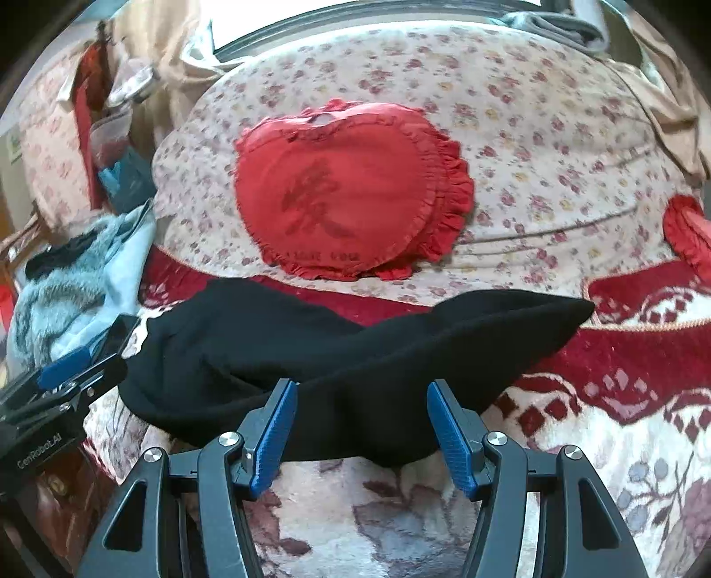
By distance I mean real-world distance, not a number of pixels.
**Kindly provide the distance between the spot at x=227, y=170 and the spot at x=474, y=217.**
60 cm

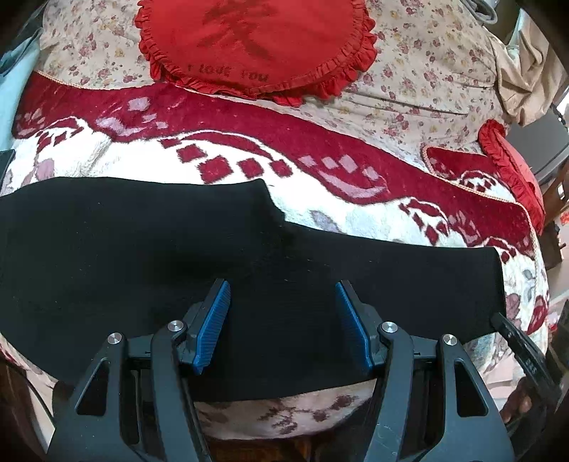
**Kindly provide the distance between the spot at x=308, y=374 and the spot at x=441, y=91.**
68 cm

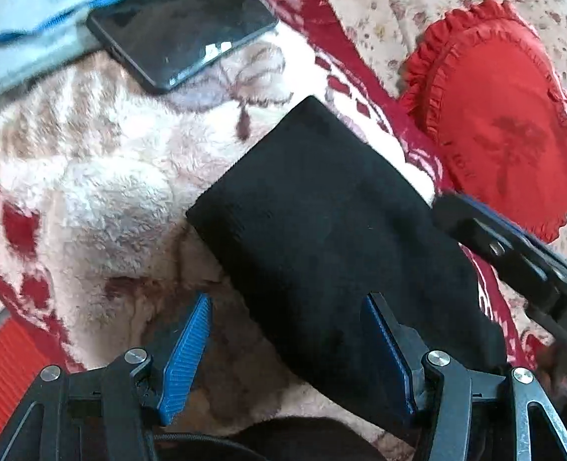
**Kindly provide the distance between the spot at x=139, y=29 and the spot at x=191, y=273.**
15 cm

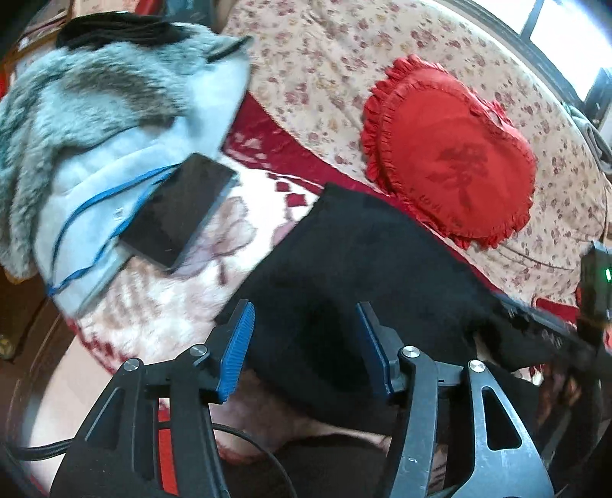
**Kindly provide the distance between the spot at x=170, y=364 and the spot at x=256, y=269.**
14 cm

